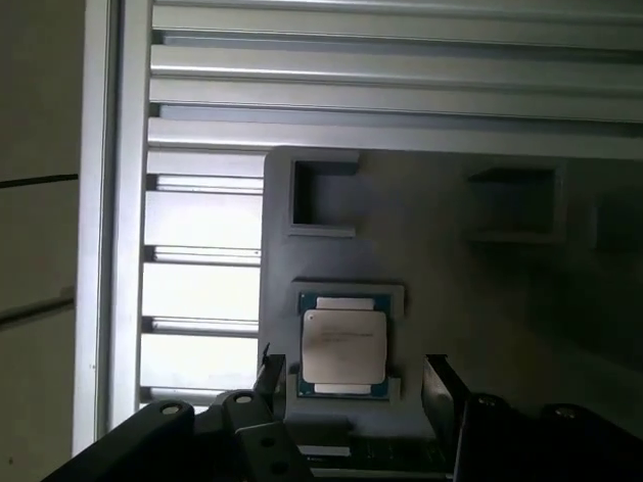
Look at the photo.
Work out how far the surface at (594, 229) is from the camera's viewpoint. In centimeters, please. About 21.3 cm from the camera.
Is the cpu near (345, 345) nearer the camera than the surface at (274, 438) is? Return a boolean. False
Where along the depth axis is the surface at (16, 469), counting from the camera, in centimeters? Roughly 107.9 cm.
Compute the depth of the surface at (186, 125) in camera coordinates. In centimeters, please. Looks like 22.2 cm.
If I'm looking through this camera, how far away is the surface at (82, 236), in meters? Close to 0.221 m.
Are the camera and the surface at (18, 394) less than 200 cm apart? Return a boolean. True
